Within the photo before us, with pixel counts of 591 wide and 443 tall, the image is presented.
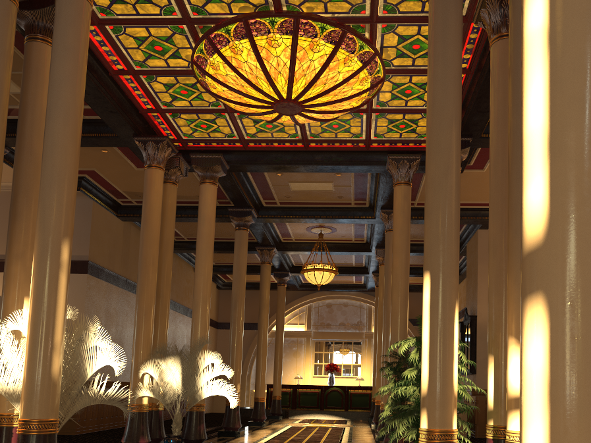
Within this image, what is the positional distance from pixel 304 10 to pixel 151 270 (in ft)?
17.3

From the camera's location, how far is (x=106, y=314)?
15.7 meters

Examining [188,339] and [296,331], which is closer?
[188,339]

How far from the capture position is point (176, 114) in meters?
11.2

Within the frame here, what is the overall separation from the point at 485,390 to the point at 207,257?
875 centimetres

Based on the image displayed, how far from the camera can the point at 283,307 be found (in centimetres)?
2288

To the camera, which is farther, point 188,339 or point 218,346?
point 218,346

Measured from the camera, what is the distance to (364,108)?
10.6 m

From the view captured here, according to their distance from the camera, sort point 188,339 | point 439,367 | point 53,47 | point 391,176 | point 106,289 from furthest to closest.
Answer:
point 188,339, point 106,289, point 391,176, point 53,47, point 439,367

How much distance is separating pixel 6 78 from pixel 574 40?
6.11 metres

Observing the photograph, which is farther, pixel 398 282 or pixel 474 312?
pixel 474 312

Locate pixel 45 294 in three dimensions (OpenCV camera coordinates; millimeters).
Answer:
(-2466, 733, 5803)

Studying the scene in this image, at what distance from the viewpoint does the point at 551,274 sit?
2.02 m

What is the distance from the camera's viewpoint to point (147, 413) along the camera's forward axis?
1019 cm

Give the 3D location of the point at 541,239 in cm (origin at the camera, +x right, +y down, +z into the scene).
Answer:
(91, 6, 209)

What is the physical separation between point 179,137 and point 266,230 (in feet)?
19.7

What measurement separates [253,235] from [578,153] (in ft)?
52.6

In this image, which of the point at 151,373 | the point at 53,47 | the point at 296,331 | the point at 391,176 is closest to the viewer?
the point at 53,47

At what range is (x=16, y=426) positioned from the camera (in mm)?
6361

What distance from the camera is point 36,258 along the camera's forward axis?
19.5 feet

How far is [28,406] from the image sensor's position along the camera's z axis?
5495mm

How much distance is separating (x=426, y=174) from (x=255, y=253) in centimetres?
1468

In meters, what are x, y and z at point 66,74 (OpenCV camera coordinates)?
(-2.36, -1.47, 6.46)
